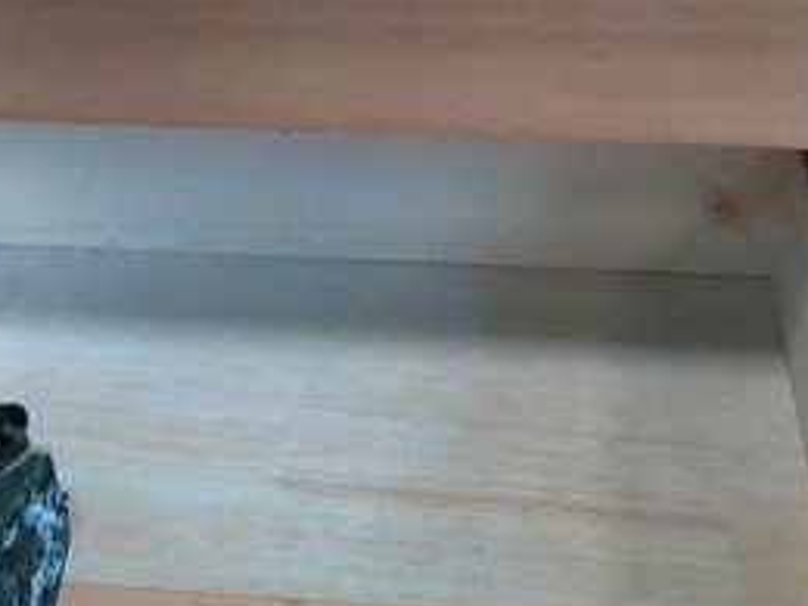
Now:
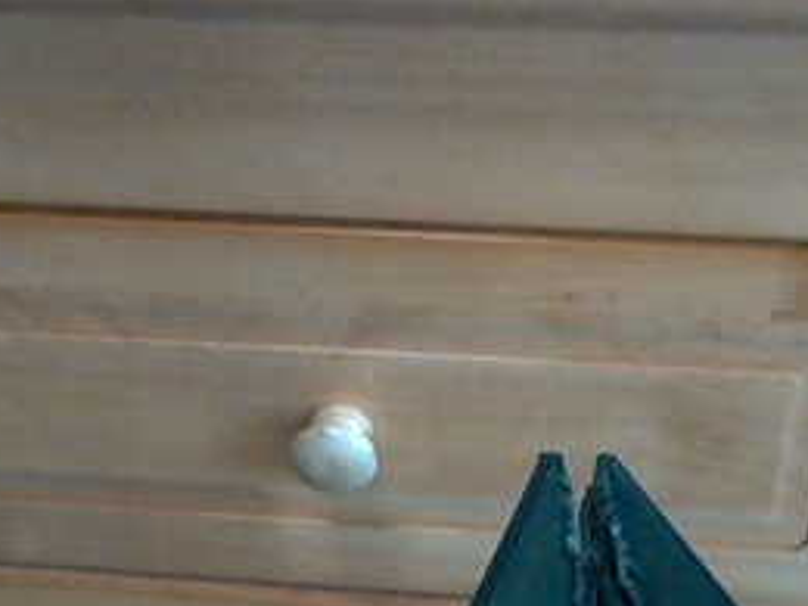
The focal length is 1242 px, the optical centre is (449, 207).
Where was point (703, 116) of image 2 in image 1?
[629, 34]
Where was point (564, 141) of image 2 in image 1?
[509, 57]
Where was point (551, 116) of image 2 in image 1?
[498, 35]
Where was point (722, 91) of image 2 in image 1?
[644, 11]
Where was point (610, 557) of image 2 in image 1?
on the gripper
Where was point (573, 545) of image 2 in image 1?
on the gripper
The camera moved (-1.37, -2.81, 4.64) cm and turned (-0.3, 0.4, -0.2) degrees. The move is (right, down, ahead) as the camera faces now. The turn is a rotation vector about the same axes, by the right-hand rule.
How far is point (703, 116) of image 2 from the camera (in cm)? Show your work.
Match in image 1: (629, 34)
Lens distortion: small
Corrected for the turn = (629, 34) rotated by (0.3, -0.4, 0.2) degrees = (621, 28)
Parallax in y = 28 − 116 = -88 px
Pixels from centre = 28 − 207 = -179 px
Depth = (focal length × move down − pixels from centre × move ahead) ÷ parallax = (1242 × (-2.81) − (-179) × 4.64) ÷ (-88) = (-3490.02 − (-830.56)) ÷ (-88) = -2659.46 ÷ (-88) = 30.2 cm
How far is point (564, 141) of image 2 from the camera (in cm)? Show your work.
Match in image 1: (509, 57)
Lens distortion: small
Corrected for the turn = (509, 57) rotated by (0.3, -0.4, 0.2) degrees = (501, 51)
Parallax in y = 51 − 141 = -90 px
Pixels from centre = 51 − 207 = -156 px
Depth = (focal length × move down − pixels from centre × move ahead) ÷ parallax = (1242 × (-2.81) − (-156) × 4.64) ÷ (-90) = (-3490.02 − (-723.84)) ÷ (-90) = -2766.18 ÷ (-90) = 30.7 cm
